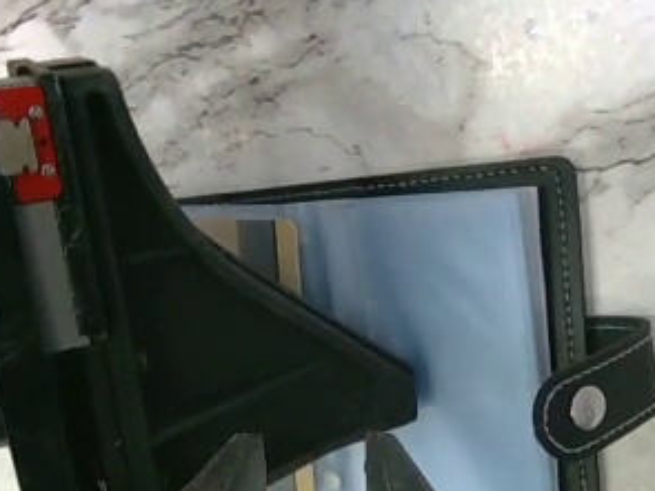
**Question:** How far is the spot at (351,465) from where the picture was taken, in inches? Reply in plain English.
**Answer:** The spot at (351,465) sits 9.8 inches from the camera.

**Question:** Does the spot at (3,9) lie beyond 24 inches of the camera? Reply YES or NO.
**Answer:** NO

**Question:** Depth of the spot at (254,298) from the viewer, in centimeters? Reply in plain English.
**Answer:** The z-distance from the camera to the spot at (254,298) is 20.1 centimeters.

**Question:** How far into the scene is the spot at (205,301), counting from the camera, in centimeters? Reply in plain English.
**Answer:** The range from the camera to the spot at (205,301) is 19.6 centimeters.

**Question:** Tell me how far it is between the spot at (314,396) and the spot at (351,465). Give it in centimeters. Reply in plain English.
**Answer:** The spot at (314,396) and the spot at (351,465) are 4.5 centimeters apart.

